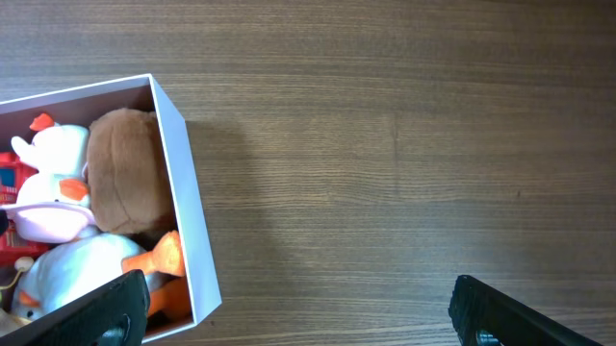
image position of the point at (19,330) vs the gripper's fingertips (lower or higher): lower
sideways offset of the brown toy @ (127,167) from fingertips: left: 0.134 metres
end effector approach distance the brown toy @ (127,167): 0.140 metres
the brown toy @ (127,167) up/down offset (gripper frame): down: 0.022 metres
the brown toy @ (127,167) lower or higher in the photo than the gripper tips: higher
